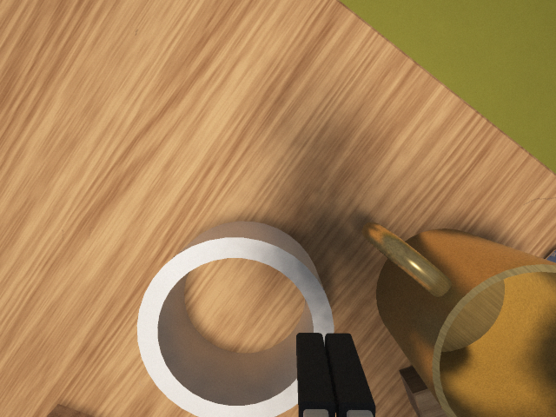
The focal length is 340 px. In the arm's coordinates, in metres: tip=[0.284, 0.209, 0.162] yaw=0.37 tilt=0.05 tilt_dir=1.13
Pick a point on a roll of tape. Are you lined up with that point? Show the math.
Roll of tape: pixel (212, 367)
Going straight down, the gripper lands at: (305, 275)
Error right in the image ≈ -0.051 m
Error up in the image ≈ -0.063 m
Image right, in the arm's axes = (cos(yaw), sin(yaw)) = (cos(0.37), sin(0.37)) = (0.932, 0.362)
Image up, in the arm's axes = (-sin(yaw), cos(yaw)) = (-0.362, 0.932)
Move = error right · image right + error up · image up = -0.051 · (0.932, 0.362) + (-0.063) · (-0.362, 0.932) = (-0.025, -0.077) m
New position = tip + move = (0.284, 0.209) + (-0.025, -0.077) = (0.259, 0.132) m
Length of the move = √((-0.025)² + (-0.077)²) = 0.081 m
Lined up (within 0.02 m)? 0.081 ≥ 0.02, so no
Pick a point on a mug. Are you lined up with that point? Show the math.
Mug: pixel (486, 333)
Going straight down, the gripper lands at: (305, 275)
Error right in the image ≈ 0.117 m
Error up in the image ≈ -0.052 m
Image right, in the arm's axes = (cos(yaw), sin(yaw)) = (cos(0.37), sin(0.37)) = (0.932, 0.362)
Image up, in the arm's axes = (-sin(yaw), cos(yaw)) = (-0.362, 0.932)
Move = error right · image right + error up · image up = 0.117 · (0.932, 0.362) + (-0.052) · (-0.362, 0.932) = (0.128, -0.006) m
New position = tip + move = (0.284, 0.209) + (0.128, -0.006) = (0.412, 0.203) m
Length of the move = √(0.128² + (-0.006)²) = 0.128 m
Lined up (within 0.02 m)? 0.128 ≥ 0.02, so no
